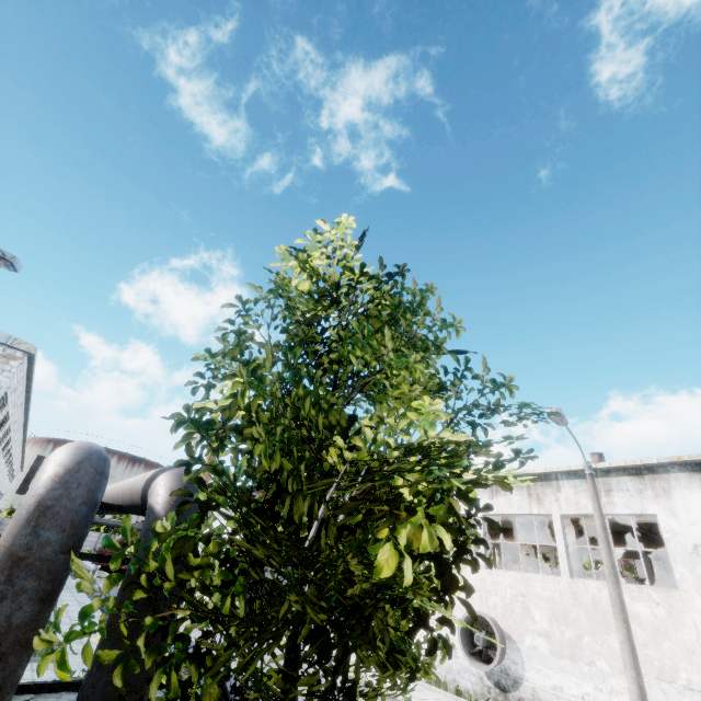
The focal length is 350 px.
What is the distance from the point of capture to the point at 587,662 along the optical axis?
13945mm

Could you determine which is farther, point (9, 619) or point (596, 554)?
point (596, 554)

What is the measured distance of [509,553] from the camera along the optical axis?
34438 mm

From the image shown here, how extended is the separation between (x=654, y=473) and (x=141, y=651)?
19501 mm

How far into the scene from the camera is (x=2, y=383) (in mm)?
15461

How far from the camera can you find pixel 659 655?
41.4 ft

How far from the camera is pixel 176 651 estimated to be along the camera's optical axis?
189cm

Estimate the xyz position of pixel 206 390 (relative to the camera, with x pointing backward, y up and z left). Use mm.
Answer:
(-4070, -464, 1673)

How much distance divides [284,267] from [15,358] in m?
17.8

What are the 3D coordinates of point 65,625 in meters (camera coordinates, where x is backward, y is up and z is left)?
(-18.44, -14.49, 15.01)

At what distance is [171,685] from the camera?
5.79 feet

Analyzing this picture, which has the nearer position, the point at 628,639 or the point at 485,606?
the point at 628,639

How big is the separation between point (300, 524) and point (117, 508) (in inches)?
127

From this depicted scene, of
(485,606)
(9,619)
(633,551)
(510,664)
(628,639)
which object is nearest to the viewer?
(9,619)

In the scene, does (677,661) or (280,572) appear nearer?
(280,572)

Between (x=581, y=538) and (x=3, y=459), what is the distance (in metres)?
49.8

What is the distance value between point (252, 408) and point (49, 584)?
8.82 feet

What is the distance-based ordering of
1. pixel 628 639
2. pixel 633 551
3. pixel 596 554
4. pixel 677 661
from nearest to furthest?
pixel 628 639 < pixel 677 661 < pixel 633 551 < pixel 596 554

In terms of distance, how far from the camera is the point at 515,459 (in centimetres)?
185

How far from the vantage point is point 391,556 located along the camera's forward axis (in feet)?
6.78

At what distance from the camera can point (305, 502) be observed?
1.97m

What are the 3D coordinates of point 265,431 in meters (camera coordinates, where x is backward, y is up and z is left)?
(-1.82, -0.42, 0.44)

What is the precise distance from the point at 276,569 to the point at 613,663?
19.2m
